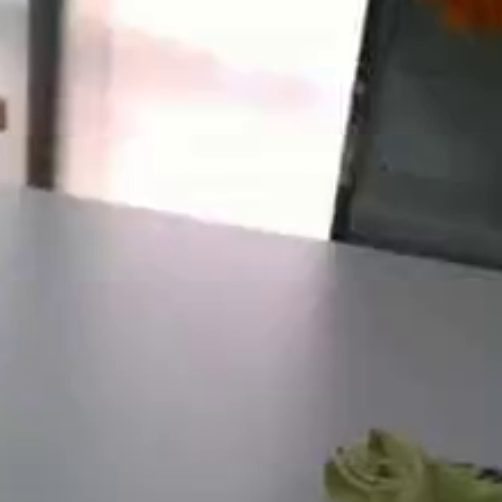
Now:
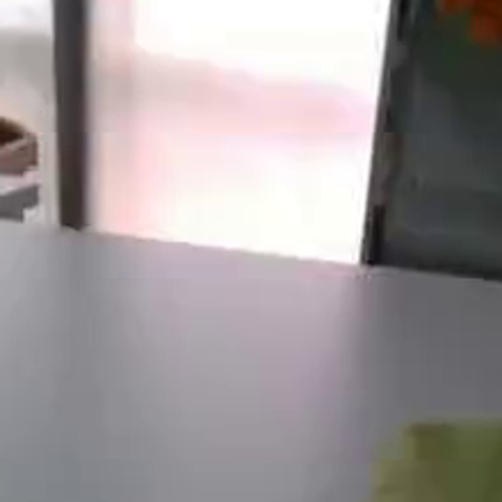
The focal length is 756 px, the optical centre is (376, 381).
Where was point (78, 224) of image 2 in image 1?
[45, 187]
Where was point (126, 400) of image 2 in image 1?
[55, 346]
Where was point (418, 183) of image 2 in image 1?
[390, 169]
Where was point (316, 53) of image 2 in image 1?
[294, 33]
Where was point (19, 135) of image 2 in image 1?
out of view
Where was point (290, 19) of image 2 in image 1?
out of view
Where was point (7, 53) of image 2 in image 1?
out of view
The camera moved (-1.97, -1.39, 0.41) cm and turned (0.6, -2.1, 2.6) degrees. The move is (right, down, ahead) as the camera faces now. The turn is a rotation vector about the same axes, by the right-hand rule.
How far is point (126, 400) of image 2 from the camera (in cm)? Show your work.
Match in image 1: (55, 346)
Lens distortion: small
Corrected for the turn = (55, 346) rotated by (-0.6, 2.1, -2.6) degrees = (86, 368)
Parallax in x = 86 − 126 = -40 px
Pixels from centre = 86 − 376 = -290 px
Depth = (focal length × move right − pixels from centre × move ahead) ÷ parallax = (756 × (-1.97) − (-290) × 0.41) ÷ (-40) = (-1489.32 − (-118.9)) ÷ (-40) = -1370.42 ÷ (-40) = 34.3 cm
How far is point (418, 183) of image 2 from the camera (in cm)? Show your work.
Match in image 1: (390, 169)
Lens distortion: small
Corrected for the turn = (390, 169) rotated by (-0.6, 2.1, -2.6) degrees = (408, 176)
Parallax in x = 408 − 418 = -10 px
Pixels from centre = 408 − 376 = 32 px
Depth = (focal length × move right − pixels from centre × move ahead) ÷ parallax = (756 × (-1.97) − 32 × 0.41) ÷ (-10) = (-1489.32 − 13.12) ÷ (-10) = -1502.44 ÷ (-10) = 150.2 cm
